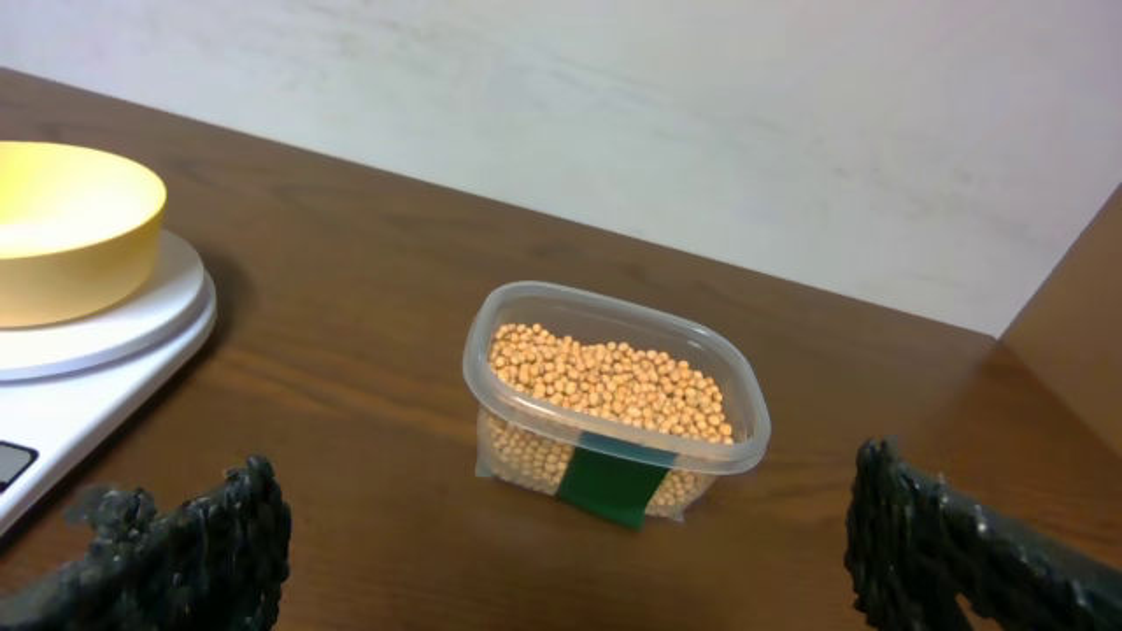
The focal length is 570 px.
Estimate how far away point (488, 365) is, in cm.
28.0
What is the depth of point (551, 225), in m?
0.588
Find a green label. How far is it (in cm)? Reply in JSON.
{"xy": [617, 482], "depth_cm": 28.3}
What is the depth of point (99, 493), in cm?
23.2
